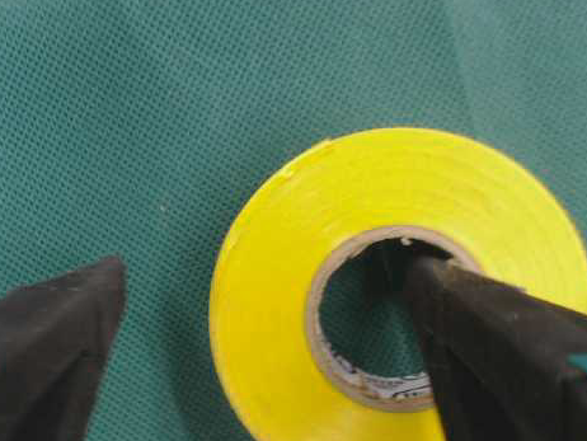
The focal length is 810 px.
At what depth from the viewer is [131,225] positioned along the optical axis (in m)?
0.173

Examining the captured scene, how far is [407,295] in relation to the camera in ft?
0.534

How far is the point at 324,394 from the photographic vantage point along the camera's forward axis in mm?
155

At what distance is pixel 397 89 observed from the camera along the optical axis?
0.172 m

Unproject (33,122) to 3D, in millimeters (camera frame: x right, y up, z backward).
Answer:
(-56, 21, -173)

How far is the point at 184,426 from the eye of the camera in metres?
0.176

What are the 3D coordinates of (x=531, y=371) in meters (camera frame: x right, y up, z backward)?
(0.030, -0.019, -0.104)

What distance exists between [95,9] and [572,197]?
10.8 cm

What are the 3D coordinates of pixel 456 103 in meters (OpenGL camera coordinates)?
(0.034, 0.024, -0.172)

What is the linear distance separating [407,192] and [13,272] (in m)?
0.087

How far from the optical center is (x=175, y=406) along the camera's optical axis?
175 mm

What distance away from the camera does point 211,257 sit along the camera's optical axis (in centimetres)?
17.4

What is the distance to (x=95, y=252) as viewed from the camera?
0.571ft

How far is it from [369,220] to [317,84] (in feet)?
0.115

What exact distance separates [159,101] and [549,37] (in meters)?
0.082

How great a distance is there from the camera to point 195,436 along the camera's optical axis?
6.91 inches

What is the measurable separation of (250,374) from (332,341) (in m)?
0.025

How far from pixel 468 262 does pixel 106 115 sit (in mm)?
81
